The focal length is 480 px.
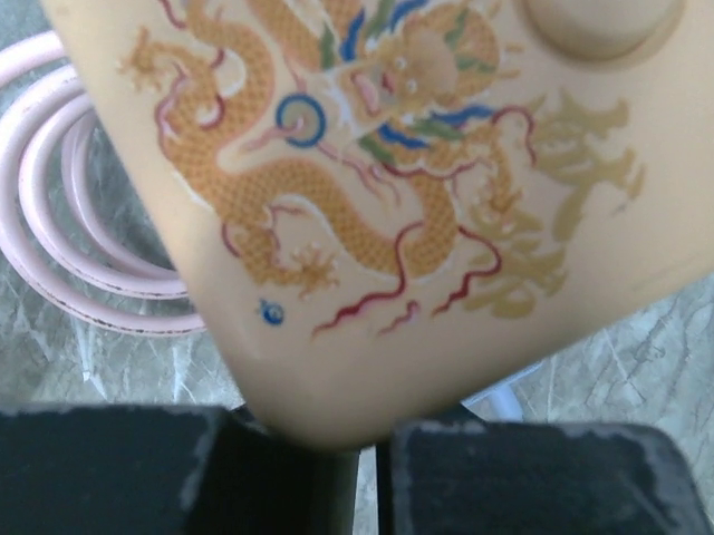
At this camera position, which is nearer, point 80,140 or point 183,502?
point 183,502

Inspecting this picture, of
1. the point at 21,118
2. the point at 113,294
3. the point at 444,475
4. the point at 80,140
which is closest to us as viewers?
the point at 444,475

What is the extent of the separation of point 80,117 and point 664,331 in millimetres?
223

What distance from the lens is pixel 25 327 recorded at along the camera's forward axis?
0.184 m

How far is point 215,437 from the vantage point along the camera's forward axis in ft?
0.117

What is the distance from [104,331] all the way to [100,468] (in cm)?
17.1

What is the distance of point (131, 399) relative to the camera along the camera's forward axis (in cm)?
18.7

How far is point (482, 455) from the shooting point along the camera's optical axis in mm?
32

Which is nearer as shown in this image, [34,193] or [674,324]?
[34,193]

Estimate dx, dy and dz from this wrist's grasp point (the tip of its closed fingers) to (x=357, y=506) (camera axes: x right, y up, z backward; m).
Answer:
(-0.004, -0.077, -0.043)

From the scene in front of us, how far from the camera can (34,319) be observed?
0.184 m

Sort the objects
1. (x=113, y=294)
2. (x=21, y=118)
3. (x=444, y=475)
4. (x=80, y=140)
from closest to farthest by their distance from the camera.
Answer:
(x=444, y=475), (x=21, y=118), (x=80, y=140), (x=113, y=294)

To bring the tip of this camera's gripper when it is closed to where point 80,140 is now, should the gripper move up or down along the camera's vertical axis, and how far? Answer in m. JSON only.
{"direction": "up", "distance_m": 0.059}

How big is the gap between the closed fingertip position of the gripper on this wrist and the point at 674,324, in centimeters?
13.4

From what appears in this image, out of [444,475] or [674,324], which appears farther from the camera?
[674,324]

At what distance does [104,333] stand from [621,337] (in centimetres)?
20.3

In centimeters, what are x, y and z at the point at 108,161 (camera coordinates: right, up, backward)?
(-9.0, 3.9, -18.1)

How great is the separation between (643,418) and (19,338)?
247mm

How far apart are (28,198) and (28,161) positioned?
11 mm

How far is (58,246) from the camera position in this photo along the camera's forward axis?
0.149 metres

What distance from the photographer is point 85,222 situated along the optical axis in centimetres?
16.6

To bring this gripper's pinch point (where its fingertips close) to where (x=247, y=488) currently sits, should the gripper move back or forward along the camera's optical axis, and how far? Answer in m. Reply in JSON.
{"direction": "back", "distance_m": 0.105}

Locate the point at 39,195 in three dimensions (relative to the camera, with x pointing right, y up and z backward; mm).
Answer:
(-90, 21, -143)

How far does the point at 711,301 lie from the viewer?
191mm

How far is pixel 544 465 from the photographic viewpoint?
0.103 feet

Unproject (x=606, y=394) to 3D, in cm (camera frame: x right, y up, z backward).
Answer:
(10.4, -5.3, -19.2)

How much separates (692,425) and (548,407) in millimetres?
65
